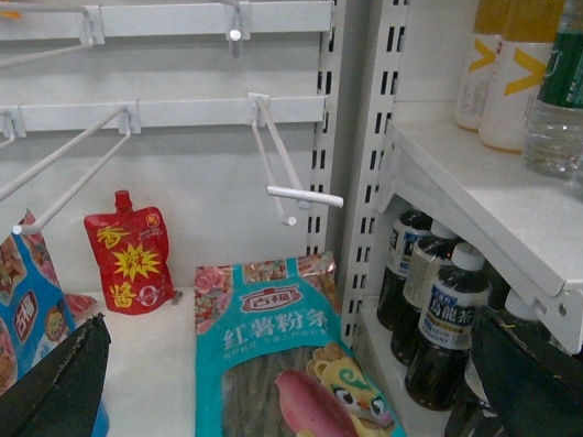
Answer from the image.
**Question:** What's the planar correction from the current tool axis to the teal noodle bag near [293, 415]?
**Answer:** right: 0.034 m and down: 0.278 m

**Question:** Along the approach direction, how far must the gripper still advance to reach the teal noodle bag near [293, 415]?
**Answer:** roughly 0.190 m

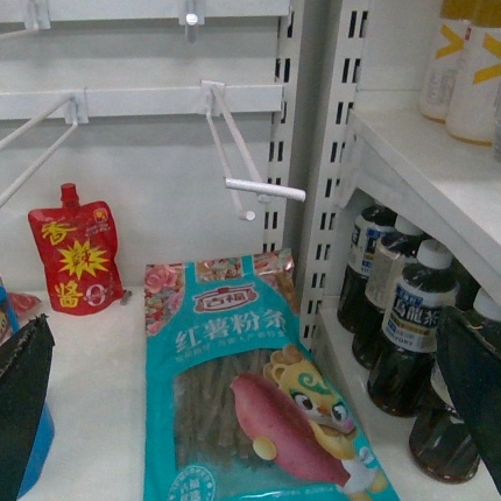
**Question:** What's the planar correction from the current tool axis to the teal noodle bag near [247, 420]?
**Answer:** right: 0.034 m and down: 0.278 m

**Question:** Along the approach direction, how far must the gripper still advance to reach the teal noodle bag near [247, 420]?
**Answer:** roughly 0.193 m

